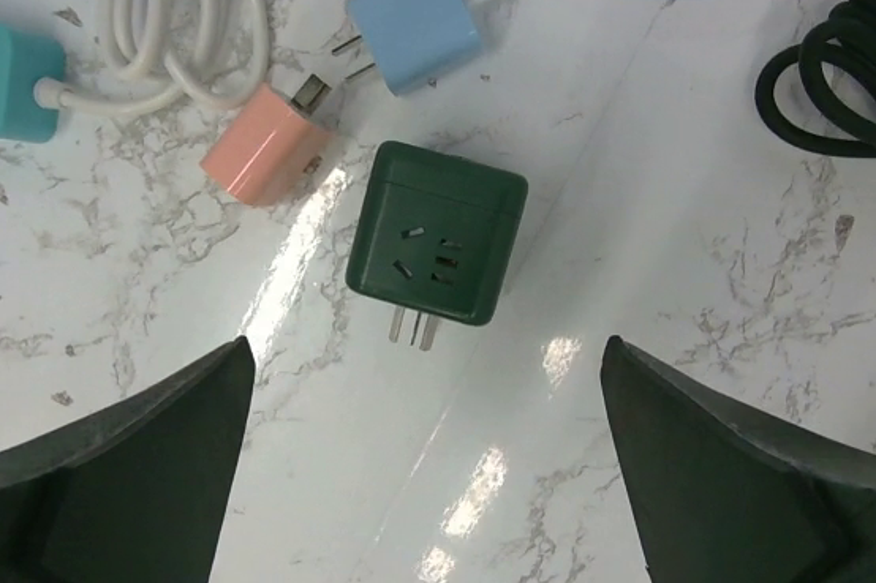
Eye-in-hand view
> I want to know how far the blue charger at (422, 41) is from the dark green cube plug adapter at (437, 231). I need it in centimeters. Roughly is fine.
about 8 cm
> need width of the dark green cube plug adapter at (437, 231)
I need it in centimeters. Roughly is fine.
about 5 cm
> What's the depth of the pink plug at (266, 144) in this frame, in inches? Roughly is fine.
about 9 in
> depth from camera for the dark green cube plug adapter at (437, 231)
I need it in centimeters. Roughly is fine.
about 22 cm
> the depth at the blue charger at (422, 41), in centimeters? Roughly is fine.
about 24 cm
